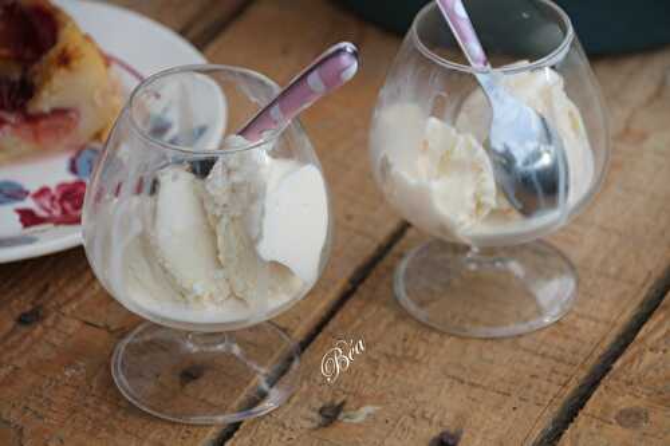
What does the brandy glass seen at <207, 243> measure across (centimetres)? Answer in JSON.
=> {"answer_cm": 8.3}
What does the vanilla ice cream seen at <219, 241> measure across (centimetres)? Answer in JSON.
=> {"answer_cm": 7.6}
Looking at this picture, how long is the brandy glass seen at <207, 243> (centimetres)? Answer in JSON.
=> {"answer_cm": 12.1}
In the real world, how long is the glass base seen at <205, 373> (centimetres)? Answer in JSON.
=> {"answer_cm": 6.7}
